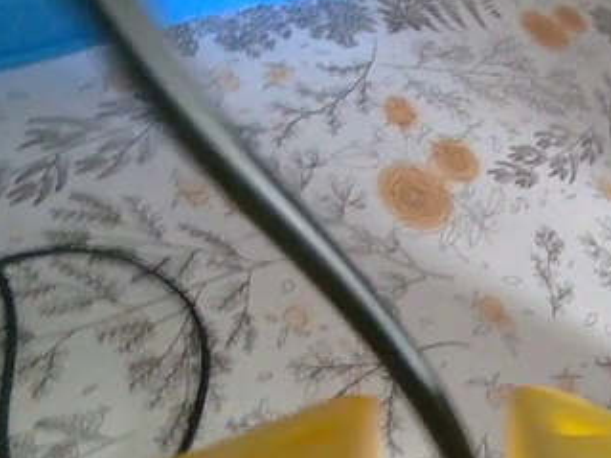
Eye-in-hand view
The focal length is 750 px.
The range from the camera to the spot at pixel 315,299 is 12 in.
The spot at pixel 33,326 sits 10 in from the camera.
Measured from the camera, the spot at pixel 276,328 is 12 in away.
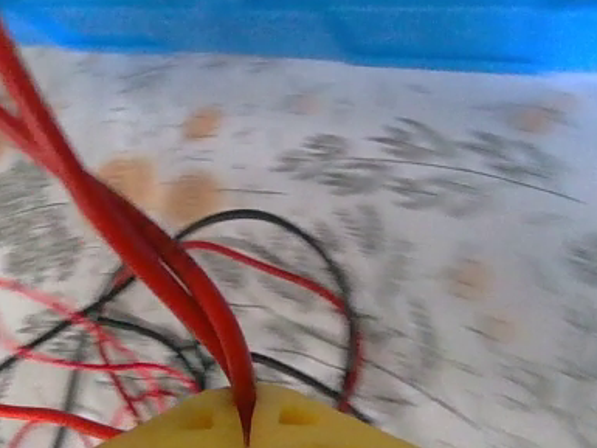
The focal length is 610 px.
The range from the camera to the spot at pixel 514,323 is 8 in.
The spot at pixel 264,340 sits 9 in from the camera.
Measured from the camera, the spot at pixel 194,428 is 3 in away.
